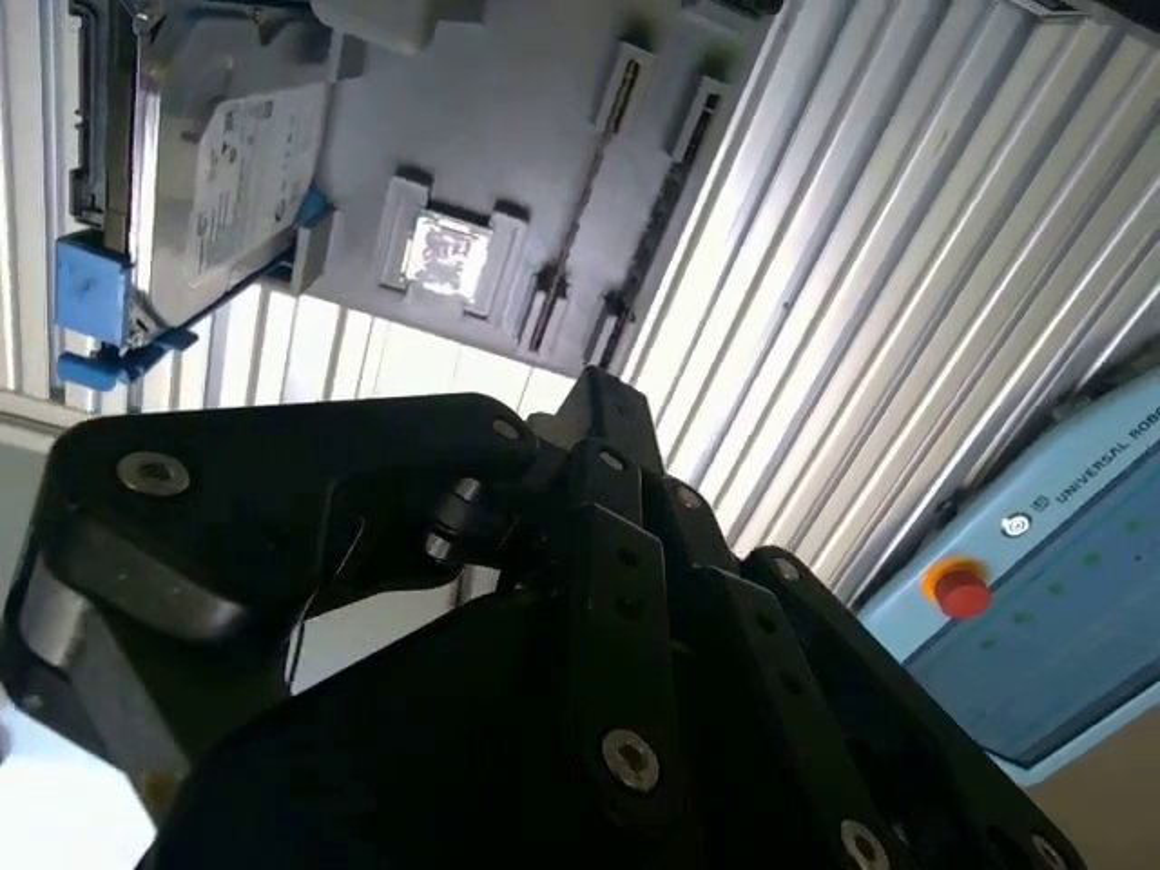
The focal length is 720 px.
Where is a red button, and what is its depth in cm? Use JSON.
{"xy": [961, 589], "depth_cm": 40.8}
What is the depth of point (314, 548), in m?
0.076
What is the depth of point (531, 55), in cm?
30.5
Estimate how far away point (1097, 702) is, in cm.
48.7
